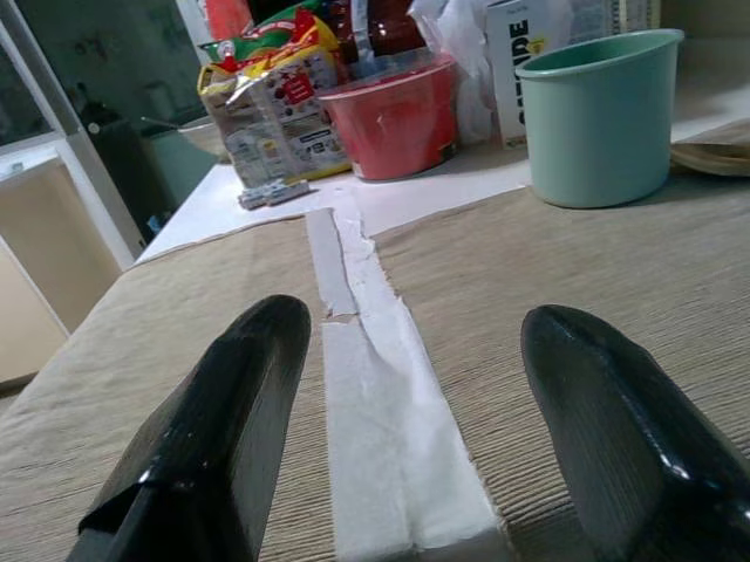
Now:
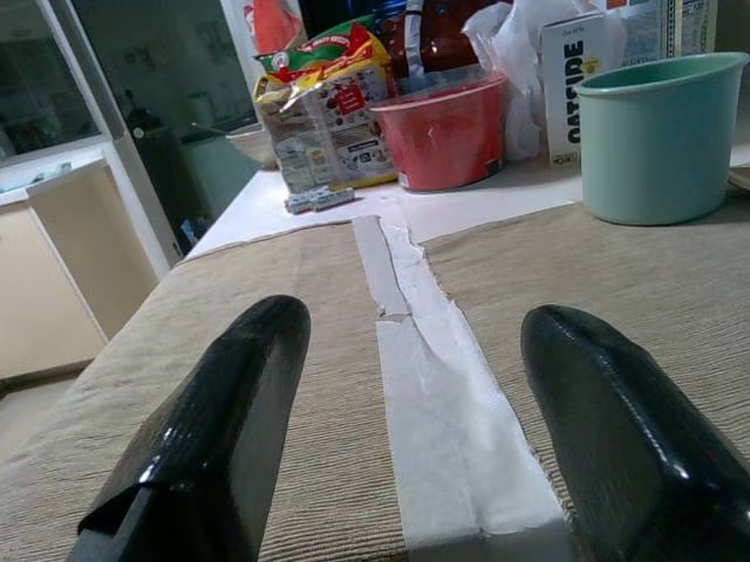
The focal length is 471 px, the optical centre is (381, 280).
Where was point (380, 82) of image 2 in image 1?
[328, 69]
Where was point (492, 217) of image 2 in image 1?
[444, 205]
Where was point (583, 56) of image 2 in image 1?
[528, 36]
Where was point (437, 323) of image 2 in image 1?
[383, 322]
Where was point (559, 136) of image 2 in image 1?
[511, 118]
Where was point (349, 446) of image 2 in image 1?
[288, 461]
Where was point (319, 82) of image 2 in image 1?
[265, 71]
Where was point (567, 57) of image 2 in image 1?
[513, 37]
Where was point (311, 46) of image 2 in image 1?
[257, 33]
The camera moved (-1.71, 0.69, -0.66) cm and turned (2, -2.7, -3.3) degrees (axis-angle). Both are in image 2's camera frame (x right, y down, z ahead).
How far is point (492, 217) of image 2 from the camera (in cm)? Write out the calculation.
Same point in image 1: (444, 205)
Lens distortion: small
Corrected for the turn = (444, 205) rotated by (-2, 2.7, 3.3) degrees = (470, 226)
Shift in x = 470 - 492 = -22 px
Pixels from centre = 470 - 381 = 89 px
Depth = (focal length · move right - pixels from centre · move ahead) / shift = (471 · (-1.71) - 89 · (-0.66)) / (-22) = (-805.41 - (-58.74)) / (-22) = -746.67 / (-22) = 33.9 cm
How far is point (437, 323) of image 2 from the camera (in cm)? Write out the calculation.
Same point in image 1: (383, 322)
Lens distortion: small
Corrected for the turn = (383, 322) rotated by (-2, 2.7, 3.3) degrees = (402, 339)
Shift in x = 402 - 437 = -35 px
Pixels from centre = 402 - 381 = 21 px
Depth = (focal length · move right - pixels from centre · move ahead) / shift = (471 · (-1.71) - 21 · (-0.66)) / (-35) = (-805.41 - (-13.86)) / (-35) = -791.55 / (-35) = 22.6 cm
